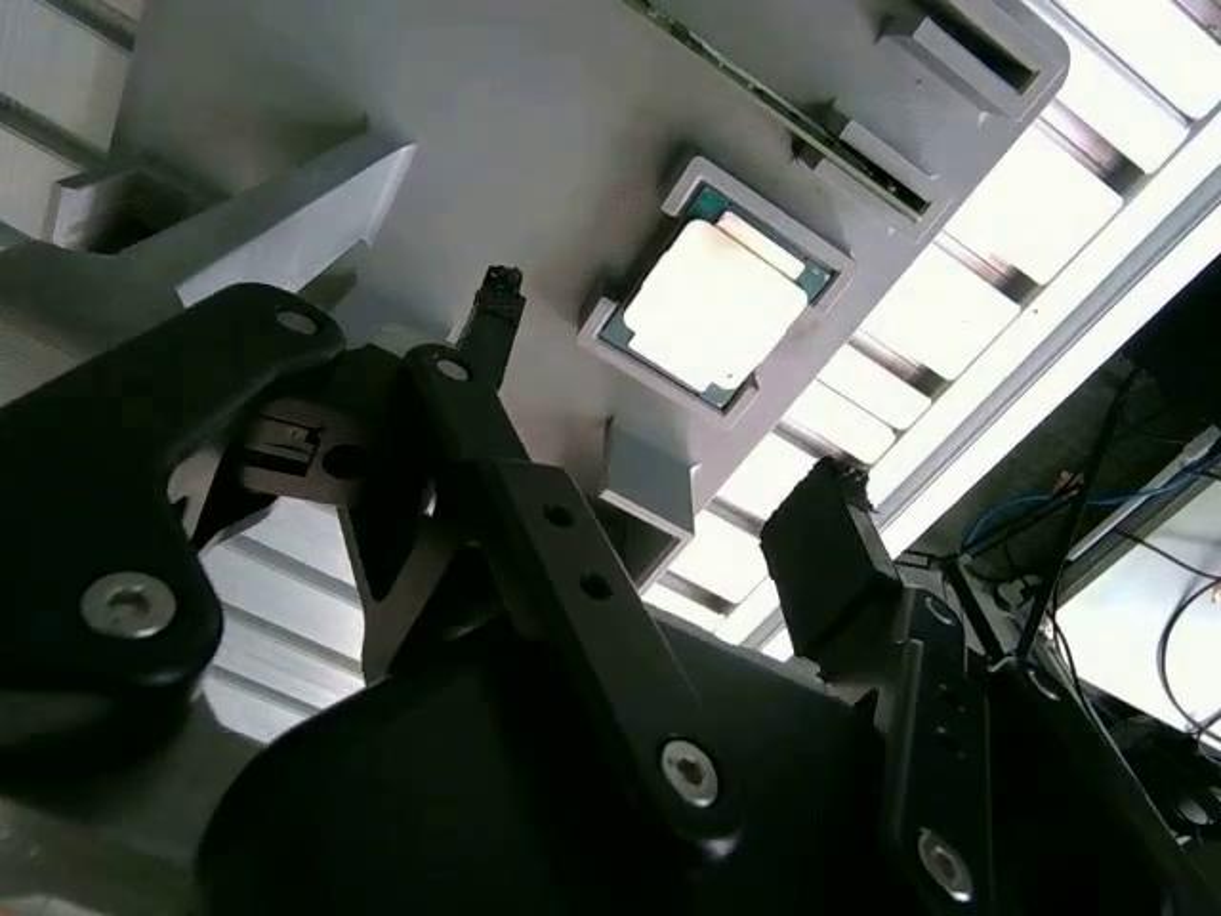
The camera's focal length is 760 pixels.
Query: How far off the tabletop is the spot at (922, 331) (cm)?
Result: 0.0 centimeters
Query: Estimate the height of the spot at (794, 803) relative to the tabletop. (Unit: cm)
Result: 18.5 centimeters
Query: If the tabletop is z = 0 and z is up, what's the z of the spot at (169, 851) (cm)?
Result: 19.9 centimeters
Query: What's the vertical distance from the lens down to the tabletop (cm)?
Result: 22.7 centimeters
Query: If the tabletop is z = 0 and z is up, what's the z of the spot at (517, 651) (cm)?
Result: 17.5 centimeters
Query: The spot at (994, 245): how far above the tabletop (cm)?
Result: 0.0 centimeters
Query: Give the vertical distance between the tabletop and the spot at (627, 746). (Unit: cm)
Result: 18.8 centimeters
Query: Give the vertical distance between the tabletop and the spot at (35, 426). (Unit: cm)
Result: 16.9 centimeters
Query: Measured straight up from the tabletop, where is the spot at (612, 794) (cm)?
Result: 19.1 centimeters
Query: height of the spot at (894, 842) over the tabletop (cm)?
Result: 19.0 centimeters
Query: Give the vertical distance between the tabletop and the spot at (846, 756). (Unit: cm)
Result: 17.7 centimeters
